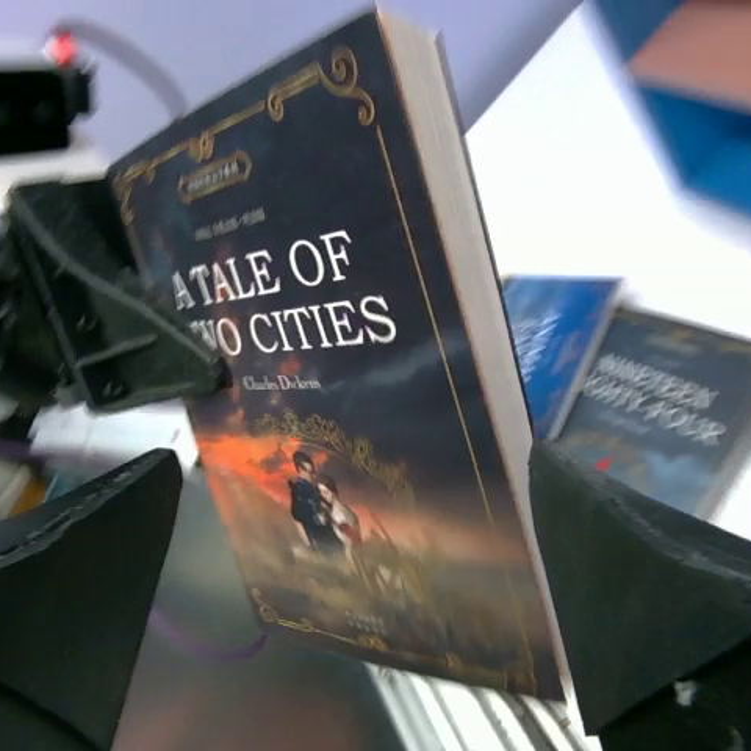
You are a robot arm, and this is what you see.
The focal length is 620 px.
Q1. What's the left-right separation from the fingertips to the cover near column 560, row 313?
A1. Right: 16.0 cm.

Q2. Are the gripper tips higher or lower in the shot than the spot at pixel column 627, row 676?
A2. Higher.

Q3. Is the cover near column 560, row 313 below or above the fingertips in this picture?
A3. Above.

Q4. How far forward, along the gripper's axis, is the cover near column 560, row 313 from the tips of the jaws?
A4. About 28.6 cm.

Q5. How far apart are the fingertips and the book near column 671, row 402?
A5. About 34.1 cm.

